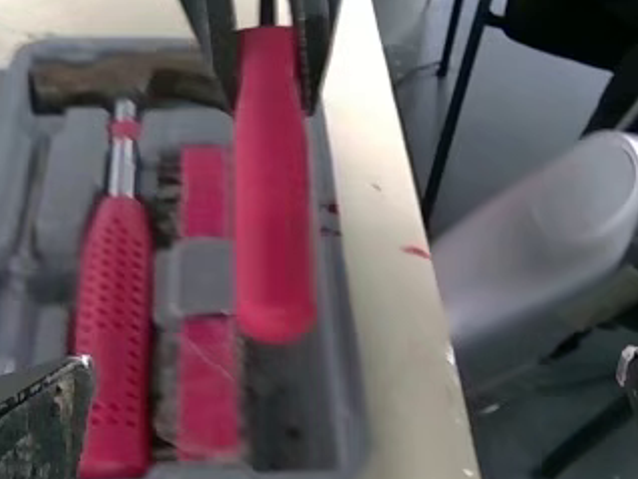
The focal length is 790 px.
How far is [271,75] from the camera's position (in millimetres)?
210

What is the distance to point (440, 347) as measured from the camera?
24.8cm

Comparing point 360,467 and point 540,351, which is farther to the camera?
point 540,351

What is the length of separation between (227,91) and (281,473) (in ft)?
0.33

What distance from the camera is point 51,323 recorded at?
22.7 cm

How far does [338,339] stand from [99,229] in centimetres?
8.2

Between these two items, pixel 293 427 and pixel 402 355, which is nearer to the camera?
pixel 293 427

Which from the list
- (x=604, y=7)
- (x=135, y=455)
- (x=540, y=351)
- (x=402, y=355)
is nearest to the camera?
(x=135, y=455)

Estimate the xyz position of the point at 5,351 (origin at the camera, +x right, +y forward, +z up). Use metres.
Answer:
(-0.088, 0.215, -0.031)

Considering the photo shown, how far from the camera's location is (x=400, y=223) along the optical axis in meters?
0.29

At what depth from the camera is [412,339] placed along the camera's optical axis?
0.830 ft

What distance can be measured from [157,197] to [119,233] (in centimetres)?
2.6

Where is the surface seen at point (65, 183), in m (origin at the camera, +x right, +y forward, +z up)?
(-0.083, 0.258, 0.018)

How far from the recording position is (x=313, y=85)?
21.2 cm

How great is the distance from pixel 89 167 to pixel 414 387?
12.9 cm

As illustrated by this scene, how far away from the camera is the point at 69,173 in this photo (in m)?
0.26

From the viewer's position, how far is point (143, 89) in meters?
0.30

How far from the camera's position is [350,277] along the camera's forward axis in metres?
0.27

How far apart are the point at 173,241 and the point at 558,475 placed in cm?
85.4

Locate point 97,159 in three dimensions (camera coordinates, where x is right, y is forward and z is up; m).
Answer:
(-0.075, 0.267, 0.027)

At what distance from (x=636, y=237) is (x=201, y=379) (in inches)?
10.08

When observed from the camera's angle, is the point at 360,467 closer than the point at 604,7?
Yes

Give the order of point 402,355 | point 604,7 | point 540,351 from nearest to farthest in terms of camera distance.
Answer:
1. point 402,355
2. point 540,351
3. point 604,7
